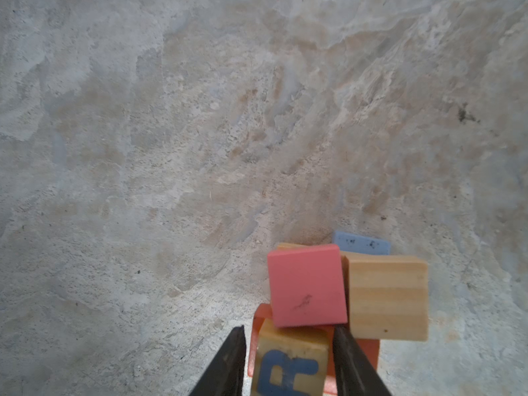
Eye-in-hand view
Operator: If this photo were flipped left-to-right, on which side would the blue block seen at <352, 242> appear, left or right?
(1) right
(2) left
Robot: 2
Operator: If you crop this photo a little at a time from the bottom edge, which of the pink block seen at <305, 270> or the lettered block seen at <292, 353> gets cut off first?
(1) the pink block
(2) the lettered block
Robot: 2
